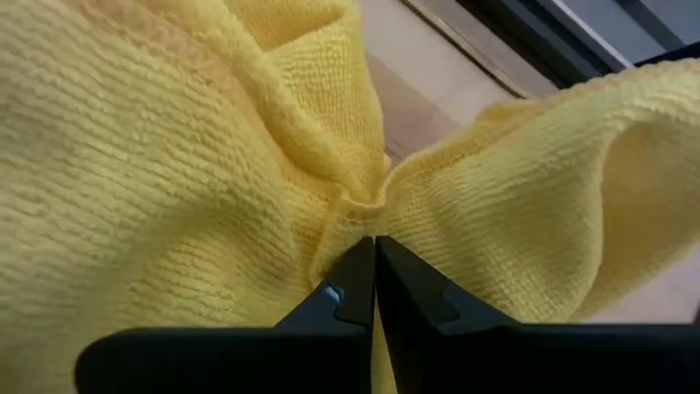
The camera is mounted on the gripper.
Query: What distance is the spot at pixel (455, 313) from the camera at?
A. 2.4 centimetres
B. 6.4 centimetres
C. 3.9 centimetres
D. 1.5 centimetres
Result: B
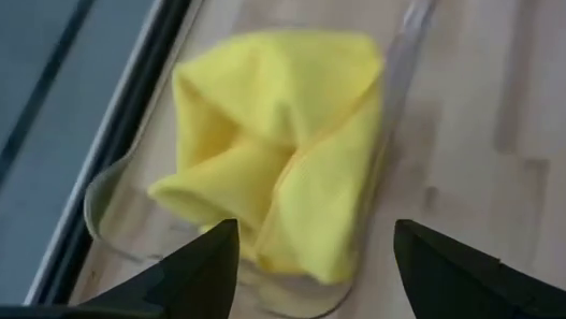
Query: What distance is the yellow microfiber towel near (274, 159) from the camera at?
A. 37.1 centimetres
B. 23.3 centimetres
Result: B
